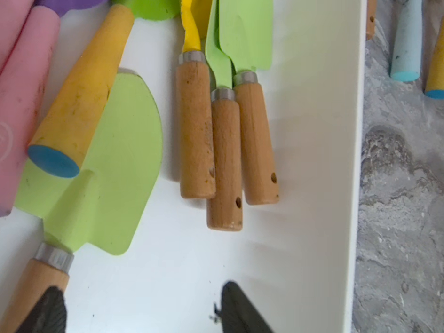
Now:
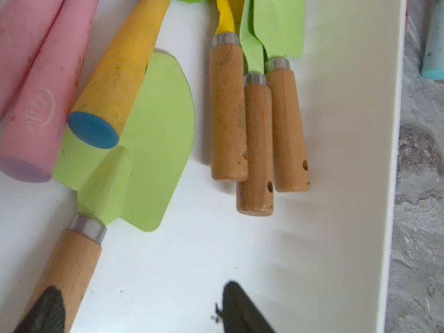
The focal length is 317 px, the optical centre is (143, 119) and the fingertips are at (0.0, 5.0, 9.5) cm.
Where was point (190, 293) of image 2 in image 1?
[169, 308]
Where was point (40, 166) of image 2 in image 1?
out of view
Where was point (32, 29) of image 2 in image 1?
out of view
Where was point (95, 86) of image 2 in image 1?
[54, 117]
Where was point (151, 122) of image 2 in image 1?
[118, 143]
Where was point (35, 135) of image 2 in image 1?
out of view
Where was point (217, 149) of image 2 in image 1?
[184, 168]
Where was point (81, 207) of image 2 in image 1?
[47, 236]
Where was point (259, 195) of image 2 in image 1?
[228, 212]
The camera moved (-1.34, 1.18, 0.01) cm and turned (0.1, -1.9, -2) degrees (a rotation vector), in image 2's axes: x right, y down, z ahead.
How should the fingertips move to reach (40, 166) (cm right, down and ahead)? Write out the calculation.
Same point in image 1: out of view, so can't triangulate
Estimated depth ≈ 12.8 cm
Right of the camera = (x - centre x) · depth / focal length = (40 - 143) · 12.8 / 317 = -4.2 cm
Down from the camera = (y - centre y) · depth / focal length = (166 - 119) · 12.8 / 317 = 1.9 cm
Offset = (right, down, depth) - fingertips = (-4.2, 1.9, 12.8) - (0.0, 5.0, 9.5) = (-4.2, -3.1, 3.3) cm
Is that point where the fingertips would close? no
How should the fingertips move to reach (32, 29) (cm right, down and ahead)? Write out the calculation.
Same point in image 1: out of view, so can't triangulate
Estimated depth ≈ 14.5 cm
Right of the camera ≈ -5.1 cm
Down from the camera ≈ -3.8 cm
Offset = (right, down, depth) - fingertips = (-5.1, -3.8, 14.5) - (0.0, 5.0, 9.5) = (-5.1, -8.8, 5.0) cm
Is that point where the fingertips would close? no
